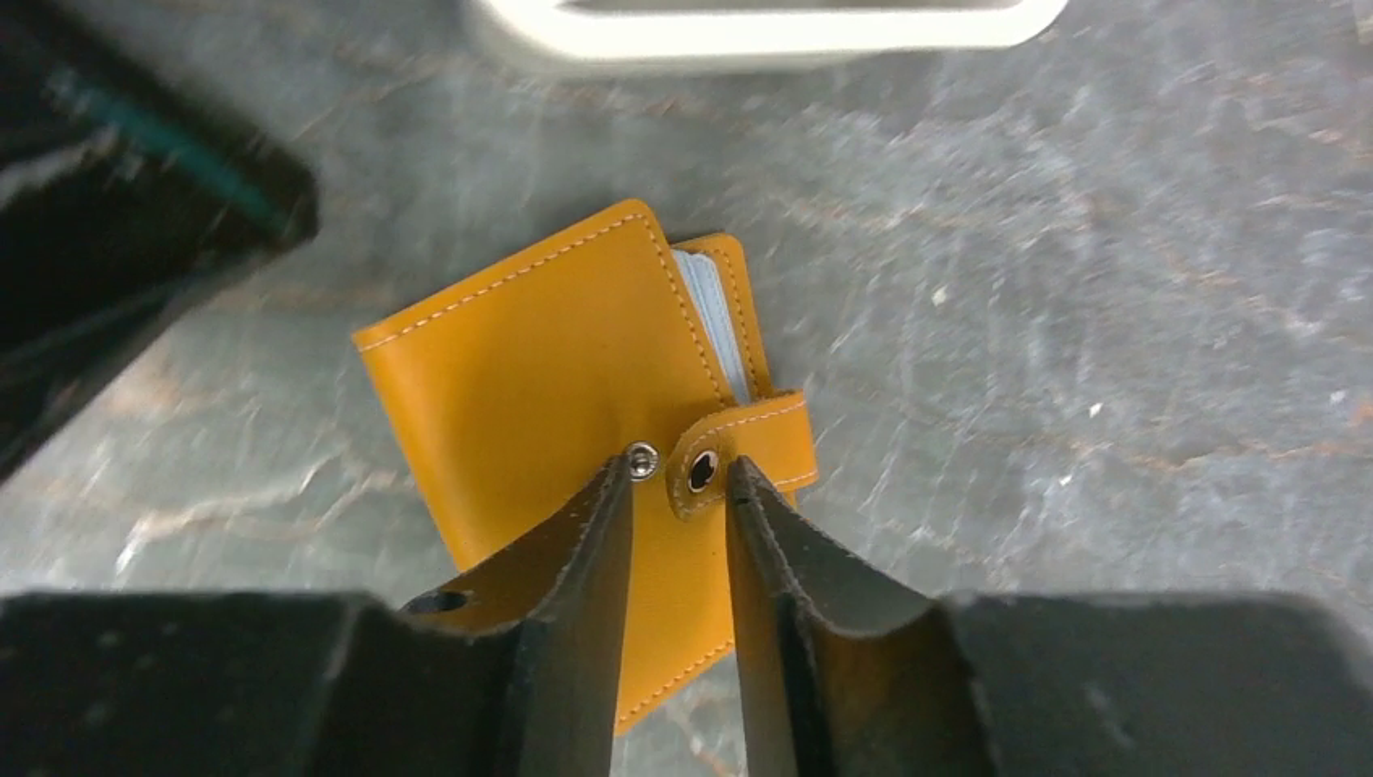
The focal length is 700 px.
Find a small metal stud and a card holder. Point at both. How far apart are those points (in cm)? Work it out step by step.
Small metal stud: pixel (641, 452), depth ≈ 14.9 cm
Card holder: pixel (578, 355), depth ≈ 14.2 cm
Offset in the image plane ≈ 2.4 cm
Depth offset = 14.9 − 14.2 = 0.7 cm
Distance = √(offset in the image plane² + depth offset²) = √(2.4² + 0.7²) = 2.5 cm
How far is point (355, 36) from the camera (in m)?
0.13
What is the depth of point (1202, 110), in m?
0.21
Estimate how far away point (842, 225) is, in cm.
17.6
